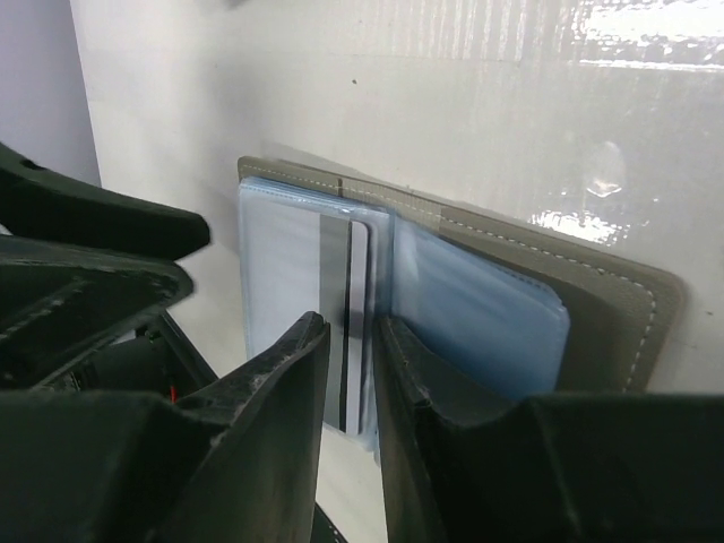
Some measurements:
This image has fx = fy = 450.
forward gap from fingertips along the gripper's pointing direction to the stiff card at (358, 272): 1 centimeter
